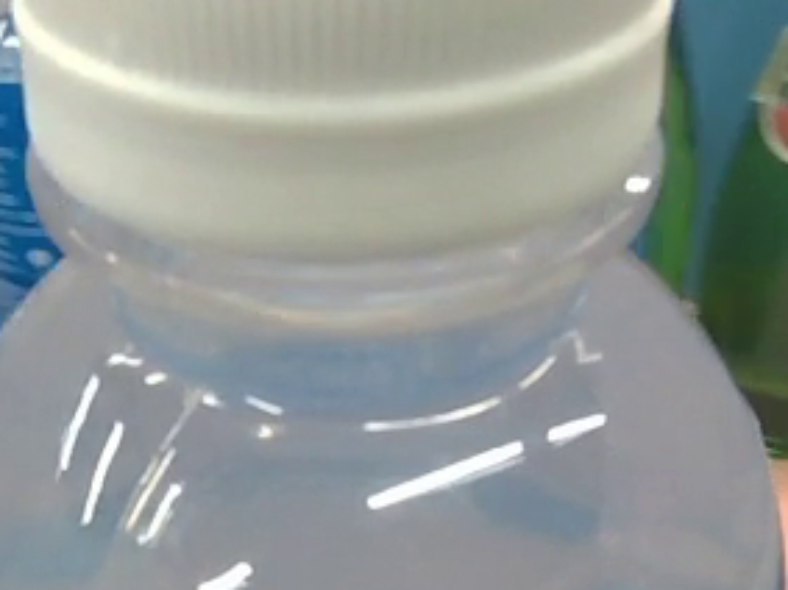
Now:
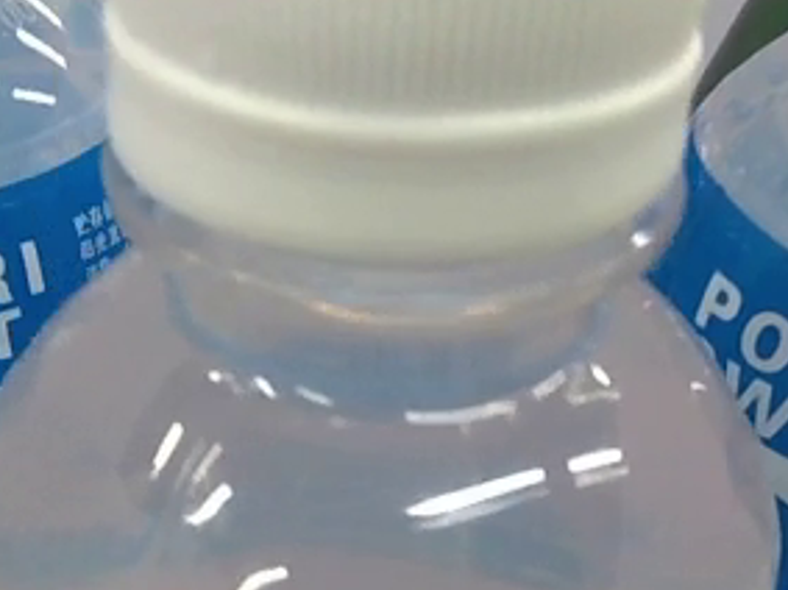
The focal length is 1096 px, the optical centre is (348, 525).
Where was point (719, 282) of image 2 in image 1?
hidden
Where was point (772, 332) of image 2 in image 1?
hidden
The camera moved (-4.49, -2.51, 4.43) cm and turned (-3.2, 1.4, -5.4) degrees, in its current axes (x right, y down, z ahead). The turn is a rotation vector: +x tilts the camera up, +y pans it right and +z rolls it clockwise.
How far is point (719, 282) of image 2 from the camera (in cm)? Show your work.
In image 1: hidden, so can't triangulate
Depth ≈ 10.9 cm
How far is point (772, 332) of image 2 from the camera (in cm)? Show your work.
In image 1: hidden, so can't triangulate
Depth ≈ 10.5 cm
